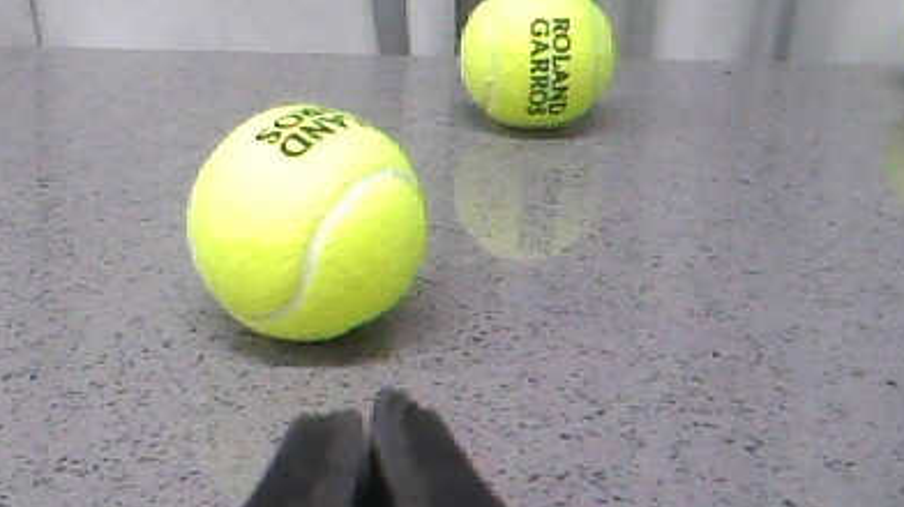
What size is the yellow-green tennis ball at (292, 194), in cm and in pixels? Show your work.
Physical size ~ 6.6 cm
Edges: (253, 116), (359, 327)
Apparent size = sqrt((359 - 253)**2 + (327 - 116)**2) = 236 px
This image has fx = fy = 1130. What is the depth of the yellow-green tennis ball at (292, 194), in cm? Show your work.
Depth = focal length * physical size / apparent size = 1130 * 6.6 / 236 = 31.6 cm
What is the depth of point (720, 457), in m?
0.28
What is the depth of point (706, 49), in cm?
65.1
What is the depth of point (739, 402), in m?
0.30
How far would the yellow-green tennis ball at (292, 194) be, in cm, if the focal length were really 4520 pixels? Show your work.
Depth = focal length * physical size / apparent size = 4520 * 6.6 / 236 = 126.4 cm
